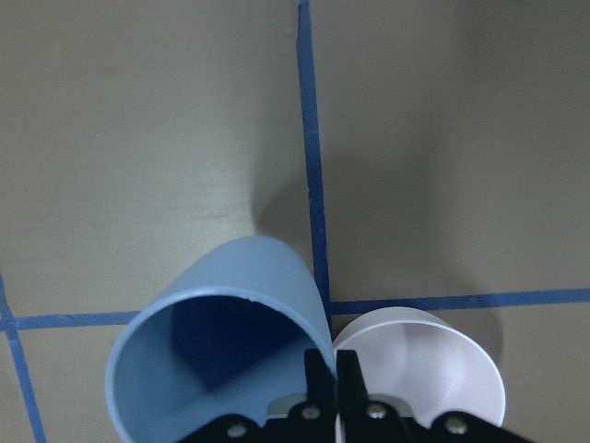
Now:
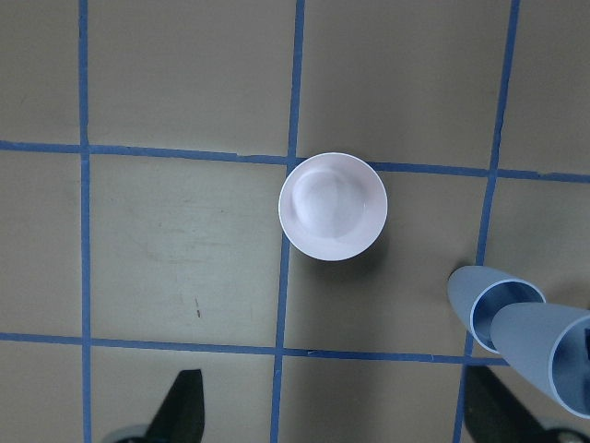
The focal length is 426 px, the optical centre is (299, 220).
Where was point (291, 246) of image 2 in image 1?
hidden
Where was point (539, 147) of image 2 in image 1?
out of view
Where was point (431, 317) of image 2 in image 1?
out of view
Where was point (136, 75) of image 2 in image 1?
[56, 215]
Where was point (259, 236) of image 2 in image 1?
hidden
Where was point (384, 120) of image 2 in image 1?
[444, 228]
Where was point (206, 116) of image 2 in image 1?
[167, 260]
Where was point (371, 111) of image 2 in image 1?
[420, 217]
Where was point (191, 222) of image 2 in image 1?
hidden
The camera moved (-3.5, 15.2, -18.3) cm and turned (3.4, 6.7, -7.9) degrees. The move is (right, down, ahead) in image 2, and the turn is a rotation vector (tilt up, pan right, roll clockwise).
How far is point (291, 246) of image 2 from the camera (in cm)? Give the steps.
Match in image 1: hidden, so can't triangulate
Depth by eye ≈ 51.7 cm
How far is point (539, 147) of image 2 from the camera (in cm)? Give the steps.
Match in image 1: out of view, so can't triangulate
Depth by eye ≈ 50.3 cm
